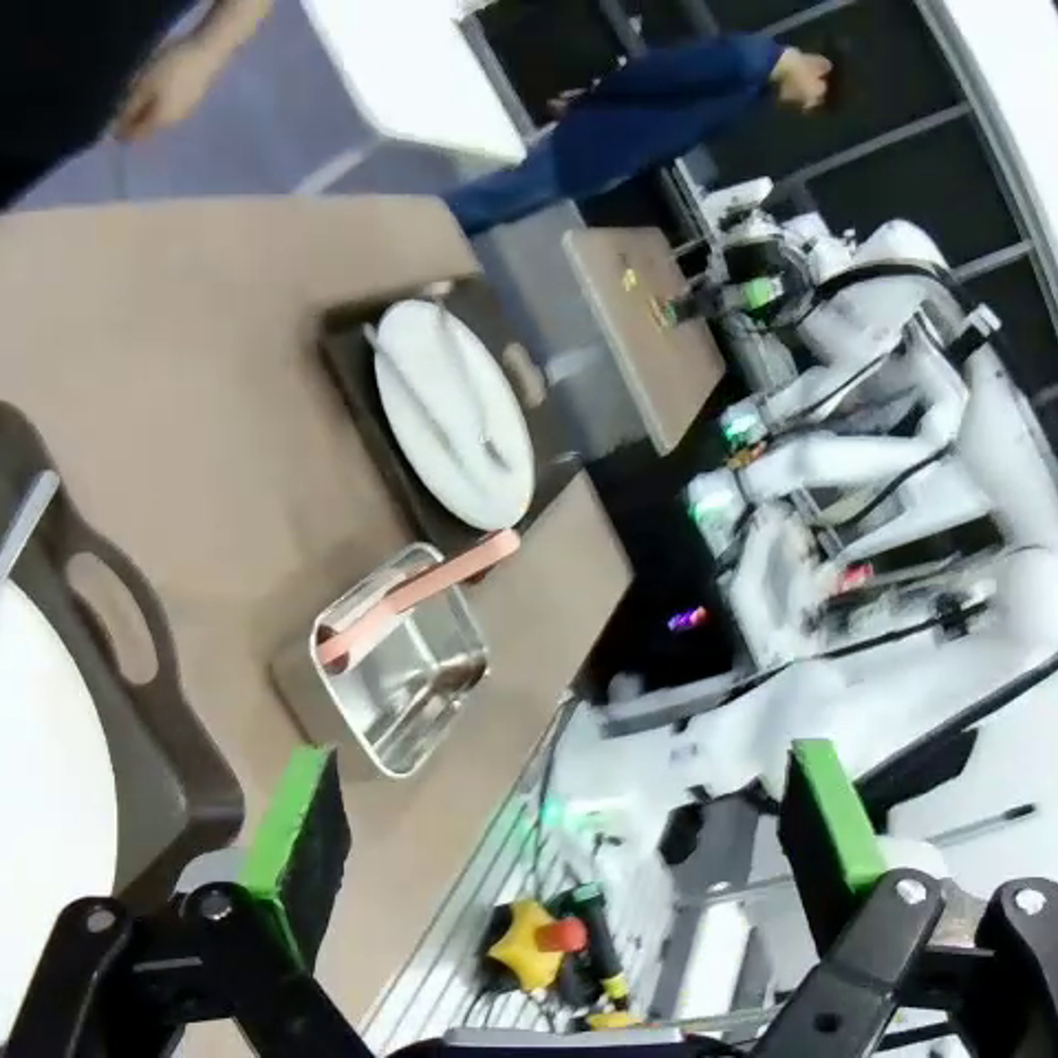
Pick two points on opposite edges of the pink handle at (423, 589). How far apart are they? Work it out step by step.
Real size ≈ 15.7 cm
Endpoints: (318, 659), (512, 530)
Size in pixels = √((512 − 318)² + (659 − 530)²) = 233 px
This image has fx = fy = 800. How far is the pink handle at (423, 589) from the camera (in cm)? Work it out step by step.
Depth = focal length × real size ÷ size in pixels = 800 × 15.7 ÷ 233 = 53.9 cm
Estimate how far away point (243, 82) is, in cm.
216.8
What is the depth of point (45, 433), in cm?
41.7
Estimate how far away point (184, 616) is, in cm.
47.2
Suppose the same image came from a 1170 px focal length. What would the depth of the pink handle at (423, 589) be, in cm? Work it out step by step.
Depth = focal length × real size ÷ size in pixels = 1170 × 15.7 ÷ 233 = 78.8 cm
